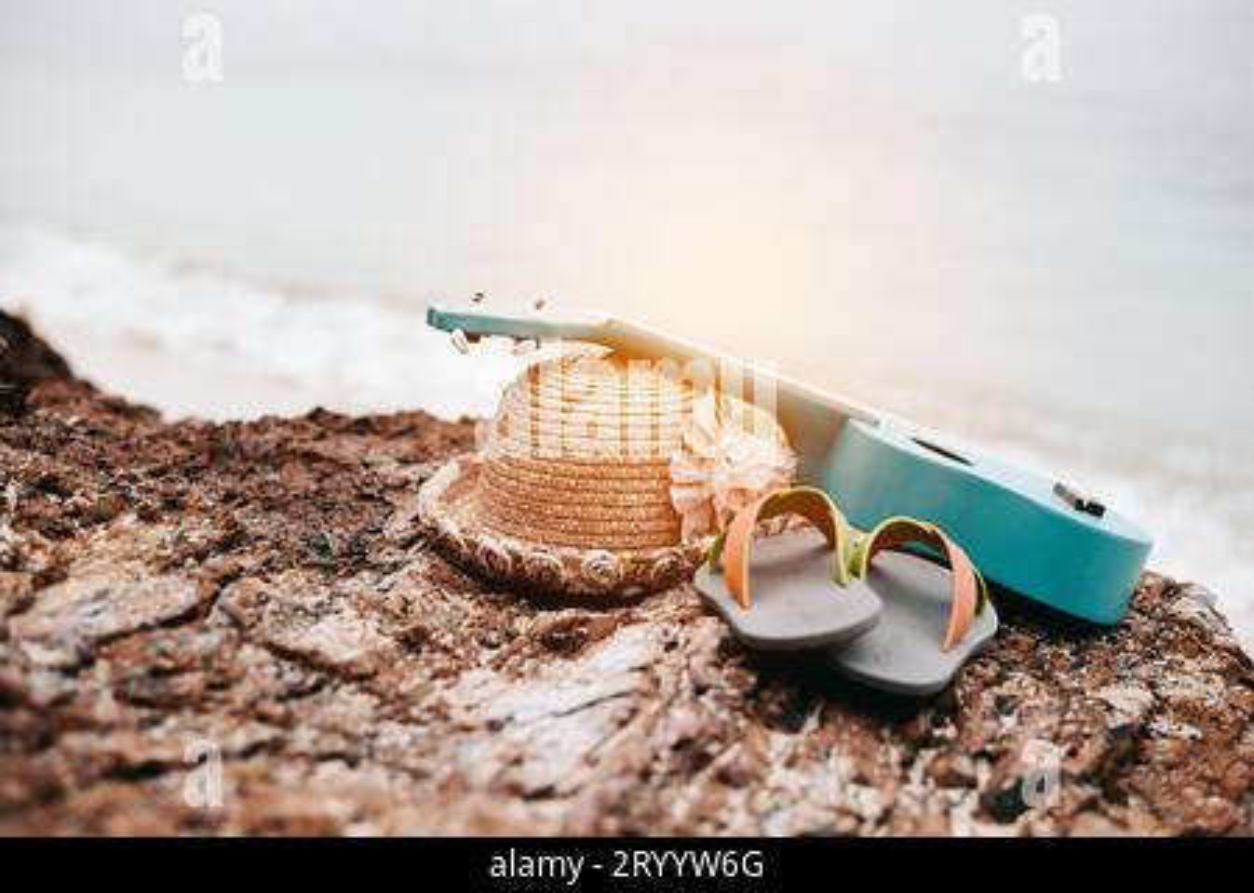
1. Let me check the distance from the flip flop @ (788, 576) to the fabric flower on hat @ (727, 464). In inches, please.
approx. 3.6 inches
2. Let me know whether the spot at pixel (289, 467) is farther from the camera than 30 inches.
yes
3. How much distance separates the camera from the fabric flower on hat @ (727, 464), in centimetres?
approx. 110.4 centimetres
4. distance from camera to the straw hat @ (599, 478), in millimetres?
approx. 1108 millimetres
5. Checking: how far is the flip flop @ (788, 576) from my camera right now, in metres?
approx. 1.054 metres
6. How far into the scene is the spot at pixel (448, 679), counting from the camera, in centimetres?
approx. 101.8 centimetres
